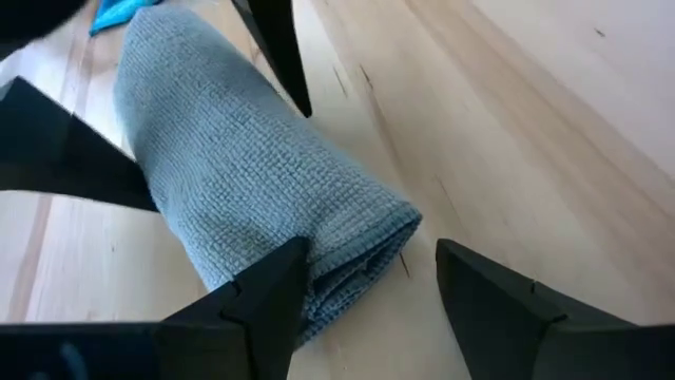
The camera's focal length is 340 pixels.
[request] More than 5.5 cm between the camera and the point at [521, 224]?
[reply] yes
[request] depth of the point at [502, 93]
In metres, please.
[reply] 0.134 m
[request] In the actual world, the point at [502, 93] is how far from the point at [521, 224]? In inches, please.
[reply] 2.2 in
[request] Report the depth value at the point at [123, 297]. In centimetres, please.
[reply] 14.0 cm
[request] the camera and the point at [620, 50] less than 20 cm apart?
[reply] yes
